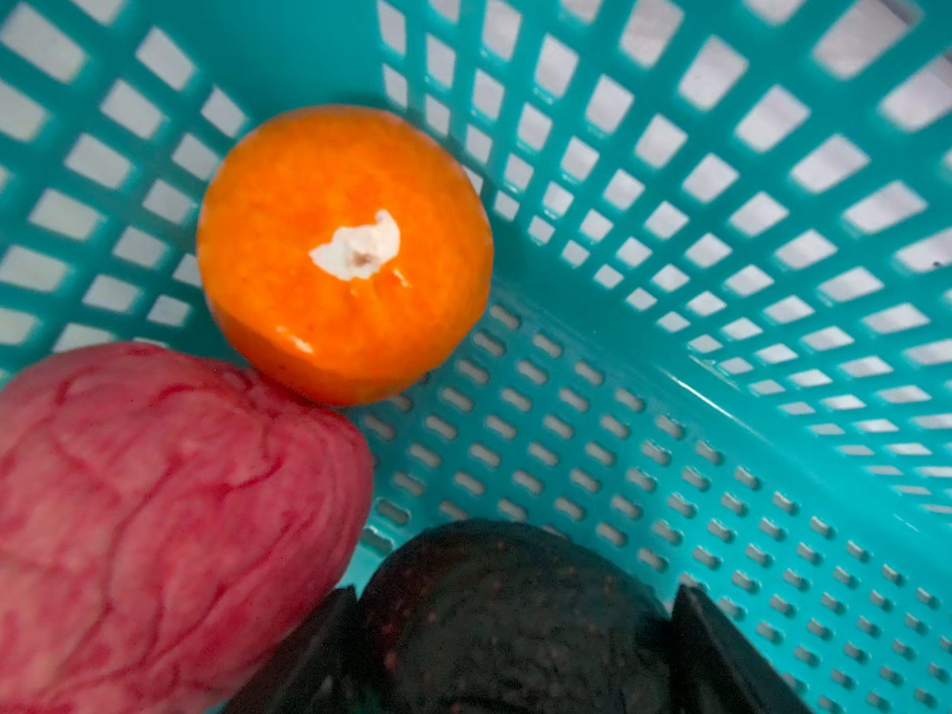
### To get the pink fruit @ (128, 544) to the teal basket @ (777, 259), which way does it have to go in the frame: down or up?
up

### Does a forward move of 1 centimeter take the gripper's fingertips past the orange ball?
nope

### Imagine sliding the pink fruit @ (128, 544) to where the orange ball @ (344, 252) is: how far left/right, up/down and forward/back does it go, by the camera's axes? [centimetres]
2.5 right; 4.7 up; 2.0 forward

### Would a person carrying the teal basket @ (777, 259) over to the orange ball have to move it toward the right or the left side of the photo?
left

